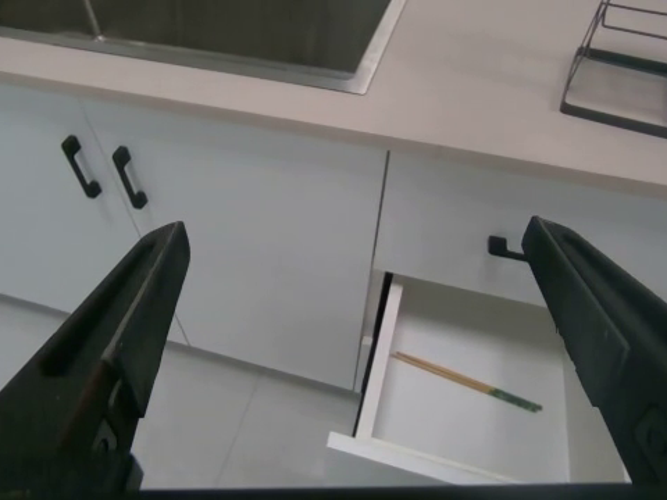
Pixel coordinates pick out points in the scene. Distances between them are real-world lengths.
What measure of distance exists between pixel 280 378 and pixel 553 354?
0.546 meters

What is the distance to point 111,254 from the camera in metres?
0.743

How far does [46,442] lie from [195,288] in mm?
729

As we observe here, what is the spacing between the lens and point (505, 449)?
2.115 ft

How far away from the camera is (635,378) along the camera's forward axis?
8.2 cm

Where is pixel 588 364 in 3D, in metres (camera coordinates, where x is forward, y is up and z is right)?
(0.097, -0.025, 0.055)

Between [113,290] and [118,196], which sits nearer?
[113,290]

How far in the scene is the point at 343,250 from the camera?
0.603 meters

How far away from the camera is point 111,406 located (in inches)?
3.08

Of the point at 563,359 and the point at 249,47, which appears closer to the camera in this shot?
the point at 249,47

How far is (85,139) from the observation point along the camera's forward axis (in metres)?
0.546

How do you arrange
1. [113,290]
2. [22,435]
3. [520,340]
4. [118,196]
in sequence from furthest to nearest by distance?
[520,340] > [118,196] > [113,290] > [22,435]

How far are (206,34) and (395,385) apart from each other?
56.2 cm

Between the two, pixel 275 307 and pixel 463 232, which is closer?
pixel 463 232

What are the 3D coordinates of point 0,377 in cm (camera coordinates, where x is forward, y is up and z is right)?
(97.2, -28.5, -74.6)

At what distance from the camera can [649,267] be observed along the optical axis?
0.496m

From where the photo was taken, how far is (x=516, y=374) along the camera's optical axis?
0.712 m

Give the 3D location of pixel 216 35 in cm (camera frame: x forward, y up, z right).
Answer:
(56.9, 27.3, -15.1)

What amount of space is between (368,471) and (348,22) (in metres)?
0.561

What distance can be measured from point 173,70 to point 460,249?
0.386m

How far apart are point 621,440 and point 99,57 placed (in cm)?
58.3

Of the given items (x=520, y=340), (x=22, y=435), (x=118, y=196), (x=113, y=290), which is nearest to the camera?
(x=22, y=435)

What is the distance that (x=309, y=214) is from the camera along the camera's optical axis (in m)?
0.562
